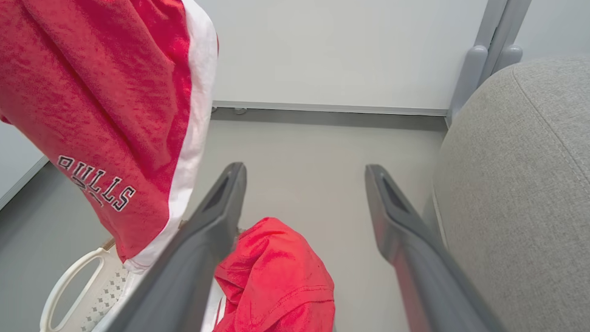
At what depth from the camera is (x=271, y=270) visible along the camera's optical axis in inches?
14.17

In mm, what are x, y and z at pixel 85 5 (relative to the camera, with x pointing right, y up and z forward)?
(-130, 100, 175)

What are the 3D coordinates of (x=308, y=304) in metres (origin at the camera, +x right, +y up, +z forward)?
(0.015, -0.147, 0.325)

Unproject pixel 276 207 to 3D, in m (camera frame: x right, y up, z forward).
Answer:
(-0.040, -0.086, 0.635)

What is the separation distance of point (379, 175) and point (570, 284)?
0.704ft

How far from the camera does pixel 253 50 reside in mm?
668

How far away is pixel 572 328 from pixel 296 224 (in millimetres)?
445

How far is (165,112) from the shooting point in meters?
0.240

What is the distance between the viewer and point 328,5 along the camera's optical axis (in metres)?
0.575

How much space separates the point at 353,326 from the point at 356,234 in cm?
16.1

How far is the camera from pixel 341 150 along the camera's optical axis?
0.738 m

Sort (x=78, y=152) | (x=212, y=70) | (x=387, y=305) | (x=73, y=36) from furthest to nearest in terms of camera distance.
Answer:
(x=387, y=305)
(x=212, y=70)
(x=78, y=152)
(x=73, y=36)

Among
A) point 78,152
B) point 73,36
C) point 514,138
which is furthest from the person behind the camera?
point 514,138

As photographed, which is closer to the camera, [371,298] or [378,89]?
[371,298]

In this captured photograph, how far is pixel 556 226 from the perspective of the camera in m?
0.232

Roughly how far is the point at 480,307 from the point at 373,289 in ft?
1.608

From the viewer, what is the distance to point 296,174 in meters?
0.694

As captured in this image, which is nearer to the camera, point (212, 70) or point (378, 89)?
point (212, 70)

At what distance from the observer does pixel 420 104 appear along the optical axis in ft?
2.305

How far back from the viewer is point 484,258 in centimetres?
30.6

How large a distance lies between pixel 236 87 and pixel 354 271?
50.8cm

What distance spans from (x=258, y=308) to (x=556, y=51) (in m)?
0.726

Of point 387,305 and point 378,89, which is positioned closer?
point 387,305
